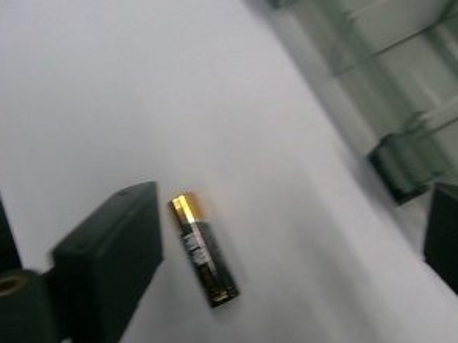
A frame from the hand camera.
### Say the depth of the black-and-gold battery. (Unit: cm) A rough figure will do.
14 cm

### Is the breadth of the black-and-gold battery smaller than 3 cm? Return a boolean.
True

### Guess the length of the black-and-gold battery. (Unit: cm) A rough figure will do.
5 cm

